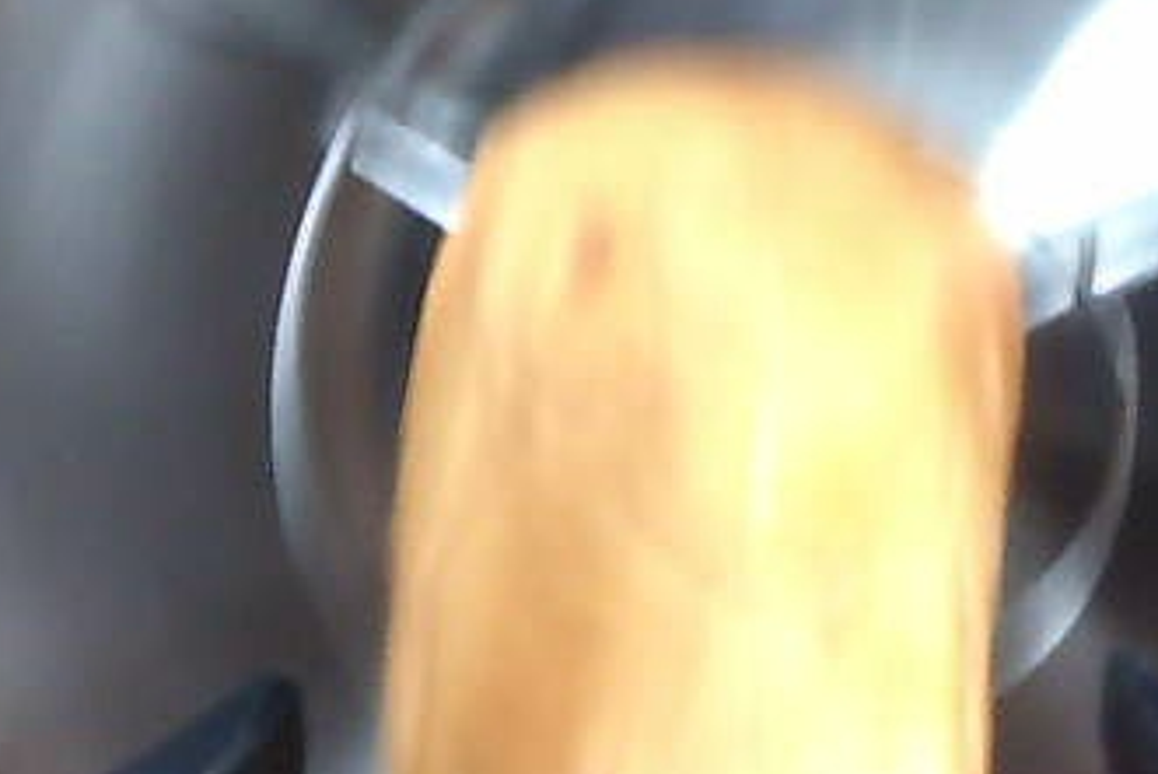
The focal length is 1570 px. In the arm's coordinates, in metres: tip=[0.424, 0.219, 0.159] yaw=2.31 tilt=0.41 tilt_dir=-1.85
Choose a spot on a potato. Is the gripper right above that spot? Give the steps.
Potato: at (708, 632)
Where the gripper would land: (712, 724)
Gap right in the image ≈ 0.003 m
Gap up in the image ≈ 0.011 m
Image right, in the arm's axes = (cos(yaw), sin(yaw)) = (cos(2.31), sin(2.31)) = (-0.674, 0.739)
Image up, in the arm's axes = (-sin(yaw), cos(yaw)) = (-0.739, -0.674)
Move = gap right × image right + gap up × image up = 0.003 × (-0.674, 0.739) + 0.011 × (-0.739, -0.674) = (-0.010, -0.005) m
Target = tip + move = (0.424, 0.219) + (-0.010, -0.005) = (0.414, 0.214) m
Length of the move = √((-0.010)² + (-0.005)²) = 0.011 m
Lined up (within 0.02 m)? 0.011 < 0.02, so yes
